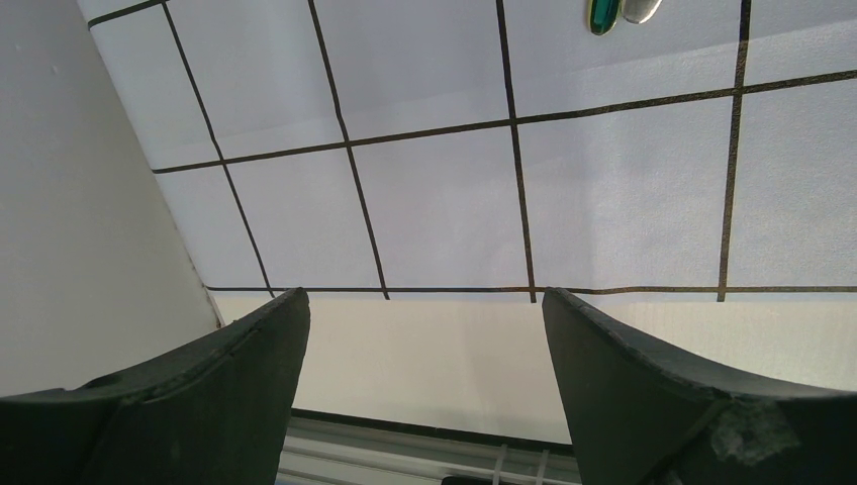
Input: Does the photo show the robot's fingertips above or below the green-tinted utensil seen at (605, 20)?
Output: below
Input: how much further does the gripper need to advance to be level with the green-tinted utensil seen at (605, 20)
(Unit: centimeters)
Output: about 8.2cm
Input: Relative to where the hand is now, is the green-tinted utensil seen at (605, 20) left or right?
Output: right
